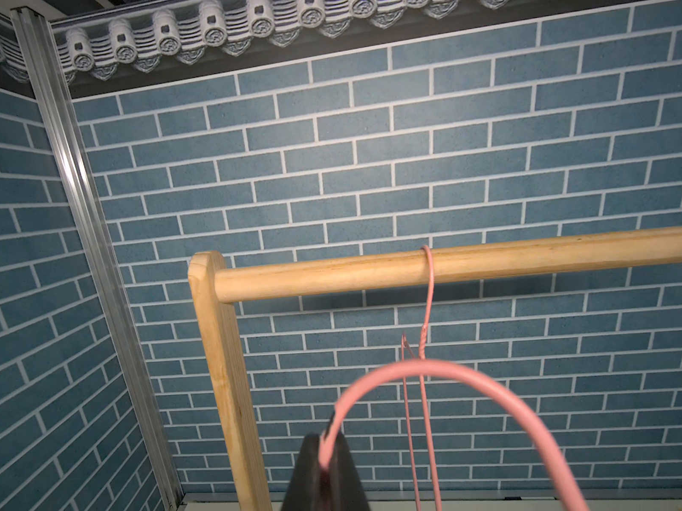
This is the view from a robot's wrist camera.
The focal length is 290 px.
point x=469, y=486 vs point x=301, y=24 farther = point x=469, y=486
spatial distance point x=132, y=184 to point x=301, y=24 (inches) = 15.2
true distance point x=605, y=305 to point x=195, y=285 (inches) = 26.7
